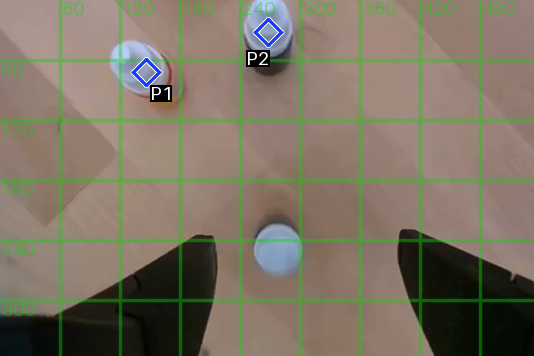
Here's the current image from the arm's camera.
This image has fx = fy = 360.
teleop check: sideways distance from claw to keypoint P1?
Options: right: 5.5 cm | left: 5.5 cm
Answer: left: 5.5 cm
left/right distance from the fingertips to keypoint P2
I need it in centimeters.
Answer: Left: 1.3 cm.
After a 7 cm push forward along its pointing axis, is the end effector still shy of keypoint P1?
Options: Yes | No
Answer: No
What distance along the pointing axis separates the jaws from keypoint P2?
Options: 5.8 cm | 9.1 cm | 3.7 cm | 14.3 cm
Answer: 3.7 cm
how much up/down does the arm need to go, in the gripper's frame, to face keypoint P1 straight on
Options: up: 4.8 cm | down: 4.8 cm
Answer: up: 4.8 cm
